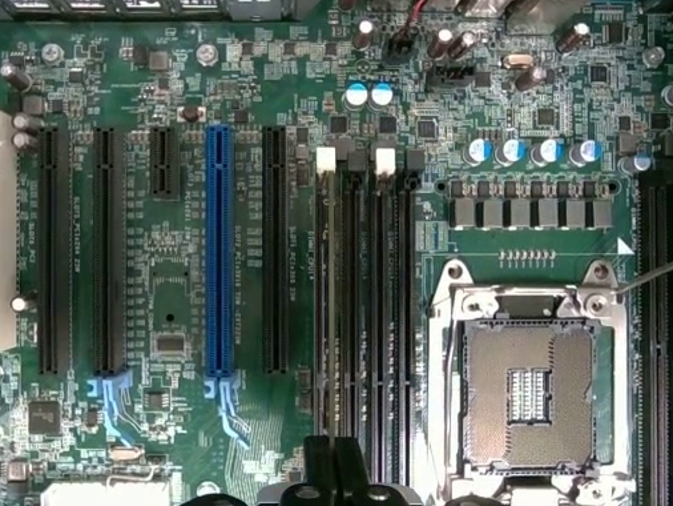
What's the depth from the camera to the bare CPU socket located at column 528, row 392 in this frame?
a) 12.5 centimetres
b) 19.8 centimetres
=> b
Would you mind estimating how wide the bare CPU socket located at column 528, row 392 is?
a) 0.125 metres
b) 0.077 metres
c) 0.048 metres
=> c
